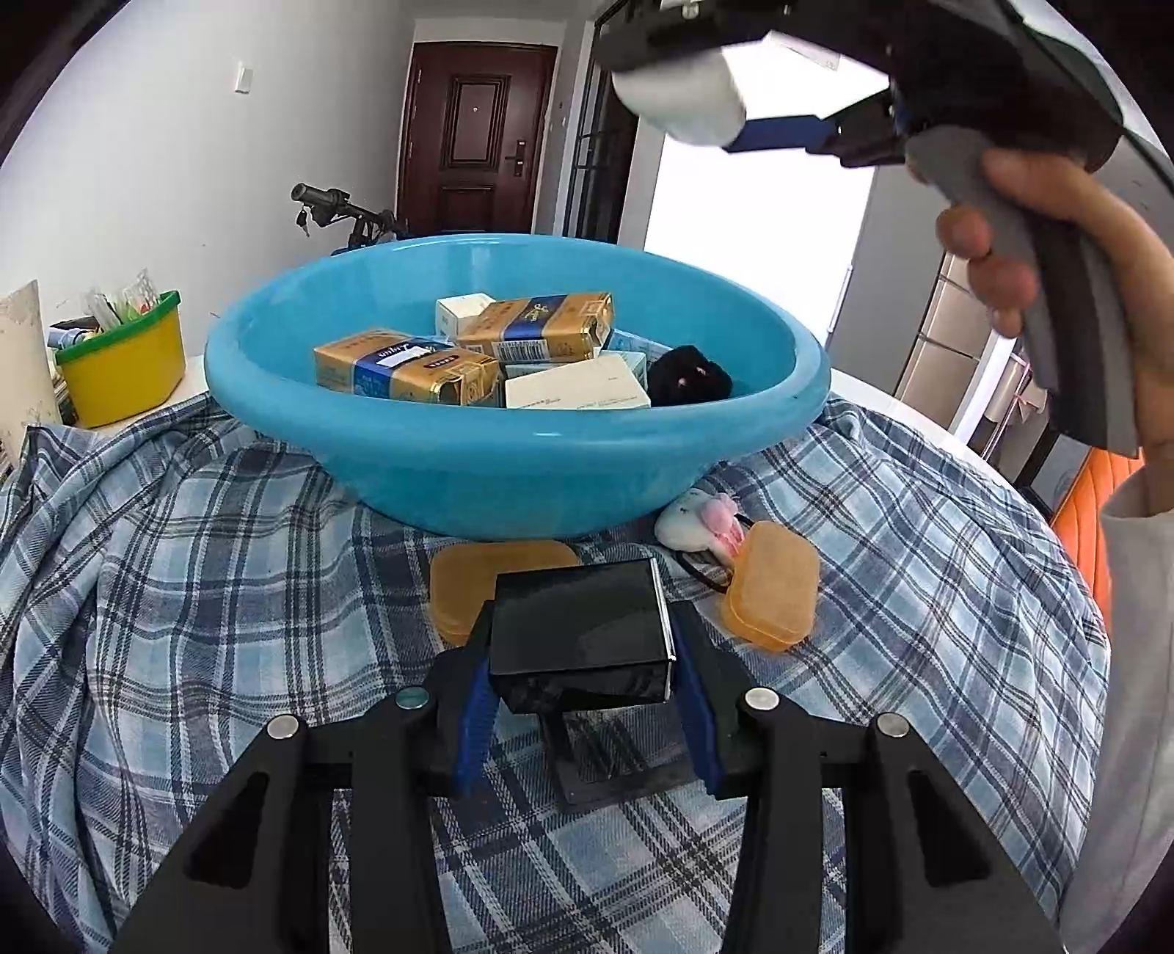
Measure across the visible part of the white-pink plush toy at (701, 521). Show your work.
True size ≈ 3.0 cm
Edges: (692, 554), (710, 494)
Size in pixels = sqrt((710 - 692)^2 + (554 - 494)^2) = 63 px
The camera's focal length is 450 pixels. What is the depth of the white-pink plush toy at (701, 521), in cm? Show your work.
Distance = focal length * true size / size in pixels = 450 * 3.0 / 63 = 21.4 cm
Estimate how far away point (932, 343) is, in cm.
123.6
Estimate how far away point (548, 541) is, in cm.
19.1
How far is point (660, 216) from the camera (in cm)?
130.0
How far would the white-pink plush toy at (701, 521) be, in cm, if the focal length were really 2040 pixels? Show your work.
Distance = focal length * true size / size in pixels = 2040 * 3.0 / 63 = 97.1 cm
